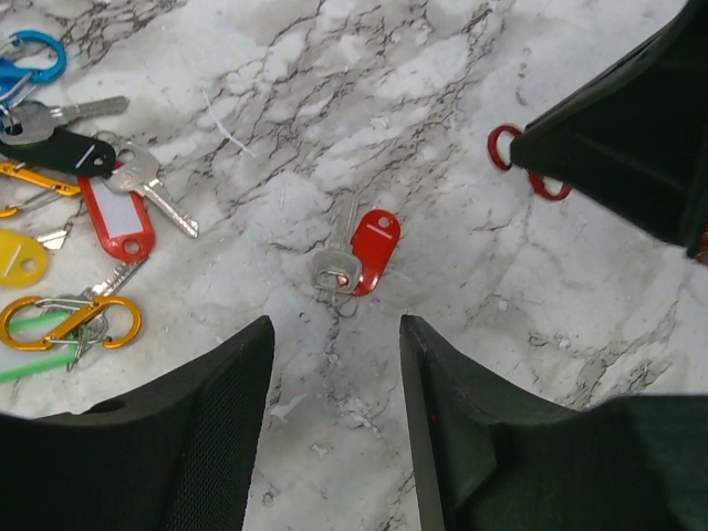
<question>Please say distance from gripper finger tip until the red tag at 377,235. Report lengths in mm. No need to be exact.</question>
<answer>87 mm</answer>
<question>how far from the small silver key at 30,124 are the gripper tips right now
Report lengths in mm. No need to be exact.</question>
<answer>161 mm</answer>
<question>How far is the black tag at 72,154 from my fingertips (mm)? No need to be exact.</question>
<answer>139 mm</answer>
